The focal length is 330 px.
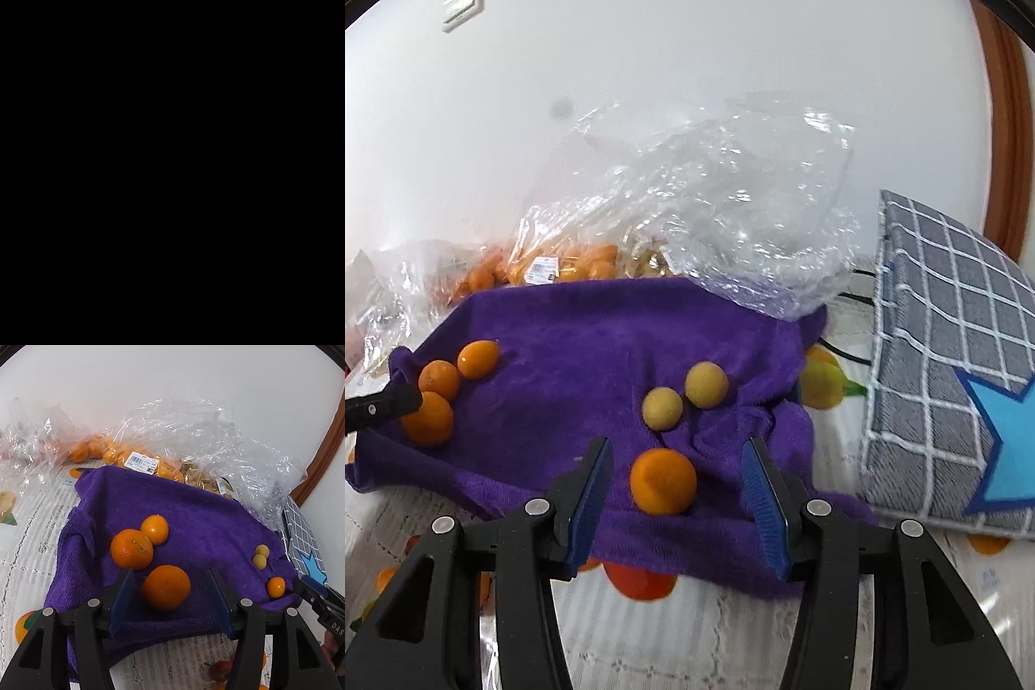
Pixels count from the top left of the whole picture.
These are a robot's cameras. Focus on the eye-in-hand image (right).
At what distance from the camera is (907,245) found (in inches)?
9.32

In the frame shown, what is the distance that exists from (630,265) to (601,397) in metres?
0.170

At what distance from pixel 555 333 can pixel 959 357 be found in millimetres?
345

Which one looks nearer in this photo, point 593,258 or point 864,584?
point 864,584

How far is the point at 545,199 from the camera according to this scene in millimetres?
375

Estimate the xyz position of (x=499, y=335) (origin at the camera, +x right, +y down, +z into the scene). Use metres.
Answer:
(-0.194, -0.012, 0.295)

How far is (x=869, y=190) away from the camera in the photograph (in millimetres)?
365

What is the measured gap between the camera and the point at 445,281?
0.346 meters

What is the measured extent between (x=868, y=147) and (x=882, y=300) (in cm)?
25.7

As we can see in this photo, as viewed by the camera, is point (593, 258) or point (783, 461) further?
point (593, 258)

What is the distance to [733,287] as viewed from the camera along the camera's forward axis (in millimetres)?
253

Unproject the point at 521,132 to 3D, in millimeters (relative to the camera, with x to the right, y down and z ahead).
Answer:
(-244, -319, 361)

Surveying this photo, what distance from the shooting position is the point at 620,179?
0.357m

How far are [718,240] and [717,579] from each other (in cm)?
26.1

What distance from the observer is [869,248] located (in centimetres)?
40.9

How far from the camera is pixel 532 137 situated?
0.368m

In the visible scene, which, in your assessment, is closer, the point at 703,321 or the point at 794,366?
the point at 794,366
